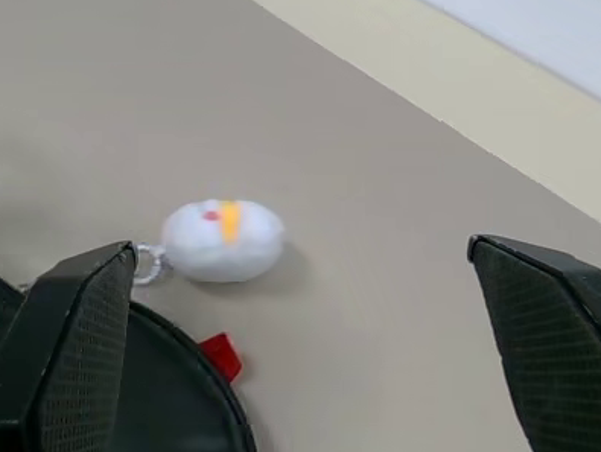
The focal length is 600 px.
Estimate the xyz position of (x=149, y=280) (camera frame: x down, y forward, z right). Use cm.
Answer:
(2.7, 29.3, -7.4)

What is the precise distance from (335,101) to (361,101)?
0.080 ft

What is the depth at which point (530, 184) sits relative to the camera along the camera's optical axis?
1.526 feet

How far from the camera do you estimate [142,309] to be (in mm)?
268

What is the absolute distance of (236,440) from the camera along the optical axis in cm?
24.6

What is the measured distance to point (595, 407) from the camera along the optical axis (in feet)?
0.240

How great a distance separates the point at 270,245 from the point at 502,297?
20.3 centimetres

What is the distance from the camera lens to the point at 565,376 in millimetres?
79

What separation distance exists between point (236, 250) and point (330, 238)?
0.085 m

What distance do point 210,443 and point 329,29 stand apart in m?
0.418

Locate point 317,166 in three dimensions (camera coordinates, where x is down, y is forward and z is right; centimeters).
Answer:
(-3.9, 39.9, 1.1)

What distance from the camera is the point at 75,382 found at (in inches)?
2.73

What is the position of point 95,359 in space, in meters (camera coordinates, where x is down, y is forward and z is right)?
(0.018, 0.078, -0.027)

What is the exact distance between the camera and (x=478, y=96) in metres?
0.535

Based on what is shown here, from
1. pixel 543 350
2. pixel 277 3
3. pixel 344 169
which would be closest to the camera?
pixel 543 350

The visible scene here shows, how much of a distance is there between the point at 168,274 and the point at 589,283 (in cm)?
24.4

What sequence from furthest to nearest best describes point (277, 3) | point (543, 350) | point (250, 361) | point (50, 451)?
point (277, 3) → point (250, 361) → point (543, 350) → point (50, 451)

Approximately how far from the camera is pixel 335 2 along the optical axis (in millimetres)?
599

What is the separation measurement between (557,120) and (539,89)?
0.160 feet

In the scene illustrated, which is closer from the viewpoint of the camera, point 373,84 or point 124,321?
point 124,321

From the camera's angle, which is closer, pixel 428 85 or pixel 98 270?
pixel 98 270

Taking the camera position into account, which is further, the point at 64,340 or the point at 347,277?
the point at 347,277

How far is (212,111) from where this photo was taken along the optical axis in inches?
16.04
